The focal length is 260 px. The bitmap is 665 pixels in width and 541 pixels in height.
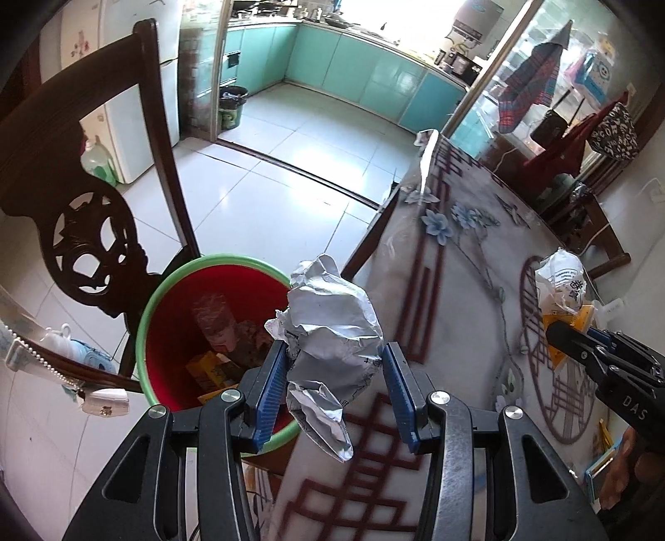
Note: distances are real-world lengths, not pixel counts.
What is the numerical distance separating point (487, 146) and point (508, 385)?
1.12 metres

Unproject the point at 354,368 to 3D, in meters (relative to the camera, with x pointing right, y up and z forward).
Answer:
(0.010, -0.040, 0.112)

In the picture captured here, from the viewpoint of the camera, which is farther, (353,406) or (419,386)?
(353,406)

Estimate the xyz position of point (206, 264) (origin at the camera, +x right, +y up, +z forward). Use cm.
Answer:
(-16.5, 2.1, 30.5)

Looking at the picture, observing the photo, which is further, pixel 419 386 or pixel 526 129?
pixel 526 129

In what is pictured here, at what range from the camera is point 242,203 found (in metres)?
1.20

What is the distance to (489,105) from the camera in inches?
29.31

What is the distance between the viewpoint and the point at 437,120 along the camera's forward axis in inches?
74.98

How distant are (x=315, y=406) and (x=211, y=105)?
1.70 m

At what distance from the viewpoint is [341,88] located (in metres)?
2.03

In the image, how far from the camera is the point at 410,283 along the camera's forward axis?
288 millimetres

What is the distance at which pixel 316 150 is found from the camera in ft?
5.16

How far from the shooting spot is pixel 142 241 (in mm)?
944

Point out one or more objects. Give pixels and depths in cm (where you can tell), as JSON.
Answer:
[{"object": "red bin", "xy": [174, 333], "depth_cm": 31.8}, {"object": "dark carved wooden chair", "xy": [83, 233]}]

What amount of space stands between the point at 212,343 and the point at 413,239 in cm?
32.8

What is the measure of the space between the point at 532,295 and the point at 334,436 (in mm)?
467

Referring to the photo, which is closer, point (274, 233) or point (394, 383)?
point (394, 383)

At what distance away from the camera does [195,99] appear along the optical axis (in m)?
1.12
